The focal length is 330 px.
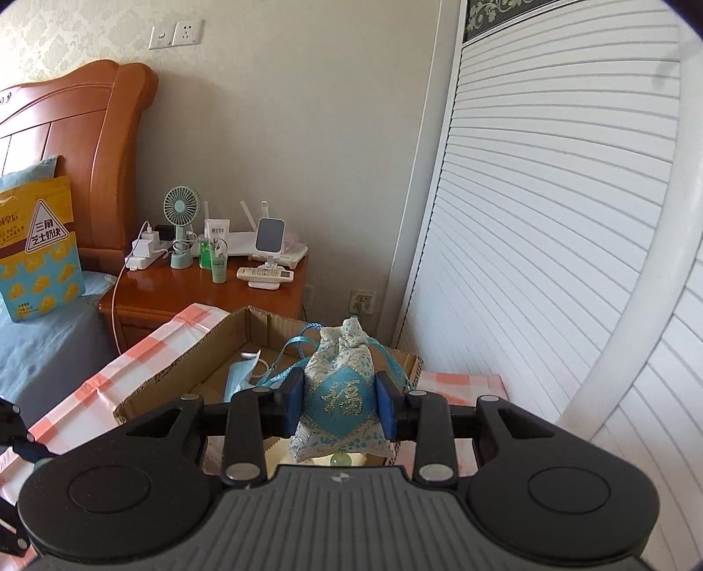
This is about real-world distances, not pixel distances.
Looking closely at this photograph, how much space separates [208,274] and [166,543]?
31.10 inches

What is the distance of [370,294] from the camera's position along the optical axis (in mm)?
1084

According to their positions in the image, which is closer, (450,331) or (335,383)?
(335,383)

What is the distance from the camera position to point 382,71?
0.738 meters

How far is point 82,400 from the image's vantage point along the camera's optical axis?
0.311 m

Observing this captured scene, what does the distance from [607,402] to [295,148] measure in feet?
2.942

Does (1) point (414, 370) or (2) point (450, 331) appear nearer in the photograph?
(1) point (414, 370)

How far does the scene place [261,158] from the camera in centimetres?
85.0

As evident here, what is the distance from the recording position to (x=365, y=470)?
0.062m

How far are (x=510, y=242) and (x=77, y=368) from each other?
34.85 inches

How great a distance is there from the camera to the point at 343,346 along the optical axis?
0.507ft

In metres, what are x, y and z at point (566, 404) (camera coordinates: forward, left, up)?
(0.315, -0.271, -0.126)

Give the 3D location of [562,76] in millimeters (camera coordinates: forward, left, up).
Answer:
(308, -317, 323)

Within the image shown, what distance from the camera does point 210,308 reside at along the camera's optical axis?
1.783ft

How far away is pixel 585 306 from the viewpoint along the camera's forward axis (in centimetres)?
30.7

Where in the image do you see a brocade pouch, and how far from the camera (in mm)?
(341, 402), 132 mm

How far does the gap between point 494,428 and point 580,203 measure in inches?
15.03

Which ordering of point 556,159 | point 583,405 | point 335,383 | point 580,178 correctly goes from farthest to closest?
point 556,159 → point 580,178 → point 583,405 → point 335,383
